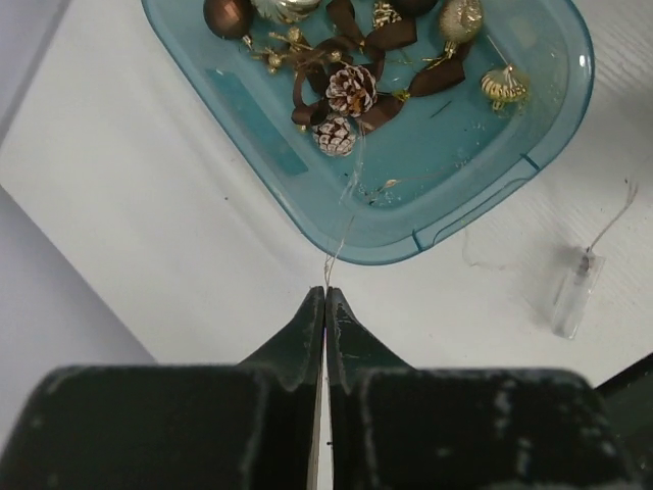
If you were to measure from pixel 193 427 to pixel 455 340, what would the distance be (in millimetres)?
409

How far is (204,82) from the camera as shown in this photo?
0.349 meters

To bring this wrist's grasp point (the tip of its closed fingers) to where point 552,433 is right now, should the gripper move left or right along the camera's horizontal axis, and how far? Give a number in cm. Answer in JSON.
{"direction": "right", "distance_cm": 1.9}

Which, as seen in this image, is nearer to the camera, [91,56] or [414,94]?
[414,94]

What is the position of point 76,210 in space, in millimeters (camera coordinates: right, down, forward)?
(-340, -50, 529)

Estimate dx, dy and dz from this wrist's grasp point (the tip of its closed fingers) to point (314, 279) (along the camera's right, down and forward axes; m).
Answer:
(-0.015, 0.017, 0.292)

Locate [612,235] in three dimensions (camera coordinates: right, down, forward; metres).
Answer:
(0.248, -0.011, 0.347)

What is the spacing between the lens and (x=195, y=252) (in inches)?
19.01

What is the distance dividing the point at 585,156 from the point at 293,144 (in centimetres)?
26.4

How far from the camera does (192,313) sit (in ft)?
1.648

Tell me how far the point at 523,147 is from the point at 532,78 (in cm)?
7.4

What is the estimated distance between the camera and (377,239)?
0.351m

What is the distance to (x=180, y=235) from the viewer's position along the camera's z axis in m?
0.485

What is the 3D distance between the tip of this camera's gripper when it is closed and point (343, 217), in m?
0.237

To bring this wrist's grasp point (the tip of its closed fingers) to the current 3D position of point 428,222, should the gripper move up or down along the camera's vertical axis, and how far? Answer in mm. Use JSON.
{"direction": "up", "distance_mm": 39}

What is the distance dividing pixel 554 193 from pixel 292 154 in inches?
9.59

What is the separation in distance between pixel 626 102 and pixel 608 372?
241mm

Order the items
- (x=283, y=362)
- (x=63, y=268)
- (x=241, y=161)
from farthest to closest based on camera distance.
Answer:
(x=63, y=268), (x=241, y=161), (x=283, y=362)

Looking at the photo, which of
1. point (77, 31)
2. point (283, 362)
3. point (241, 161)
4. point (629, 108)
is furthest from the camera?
point (77, 31)

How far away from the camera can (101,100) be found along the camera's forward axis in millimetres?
484

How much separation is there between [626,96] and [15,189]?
0.727 metres

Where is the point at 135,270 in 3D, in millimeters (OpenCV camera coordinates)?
(-254, 29, 517)

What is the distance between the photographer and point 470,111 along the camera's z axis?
36.0 centimetres

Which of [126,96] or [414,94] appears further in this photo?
[126,96]

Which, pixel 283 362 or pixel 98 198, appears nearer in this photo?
pixel 283 362

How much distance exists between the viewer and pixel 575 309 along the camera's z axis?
36.7 cm

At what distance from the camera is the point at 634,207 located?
0.338 metres
